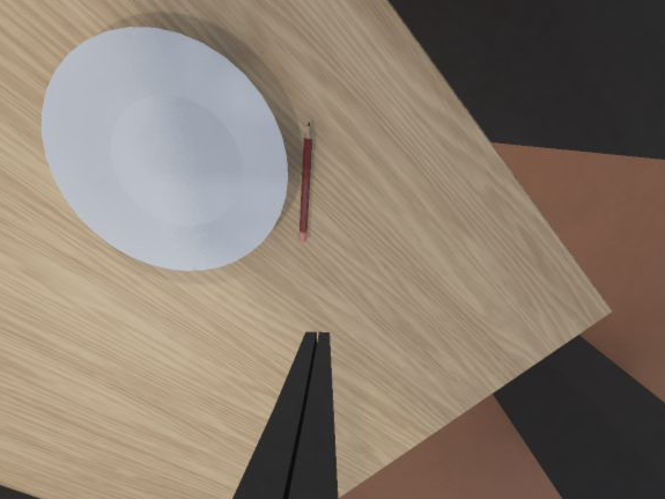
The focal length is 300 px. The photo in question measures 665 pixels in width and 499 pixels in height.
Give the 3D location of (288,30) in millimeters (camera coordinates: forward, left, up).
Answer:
(269, 39, 193)

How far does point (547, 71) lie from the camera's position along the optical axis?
582mm

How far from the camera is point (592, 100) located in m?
0.546

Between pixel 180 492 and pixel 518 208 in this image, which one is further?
pixel 180 492

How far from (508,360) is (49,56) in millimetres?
629

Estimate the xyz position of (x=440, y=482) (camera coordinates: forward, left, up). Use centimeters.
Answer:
(198.5, -73.4, -159.2)

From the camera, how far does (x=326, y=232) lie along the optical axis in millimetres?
342

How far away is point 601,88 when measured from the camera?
51.2 cm

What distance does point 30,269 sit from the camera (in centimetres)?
33.9

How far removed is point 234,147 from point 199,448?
463 mm

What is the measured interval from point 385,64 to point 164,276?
0.327 m

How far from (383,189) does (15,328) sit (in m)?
0.471

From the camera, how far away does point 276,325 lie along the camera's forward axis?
387 mm

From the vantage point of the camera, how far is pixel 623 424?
3.855ft

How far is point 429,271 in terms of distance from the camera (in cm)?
37.0

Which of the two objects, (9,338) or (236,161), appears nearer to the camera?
(236,161)

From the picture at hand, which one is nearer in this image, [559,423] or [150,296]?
[150,296]
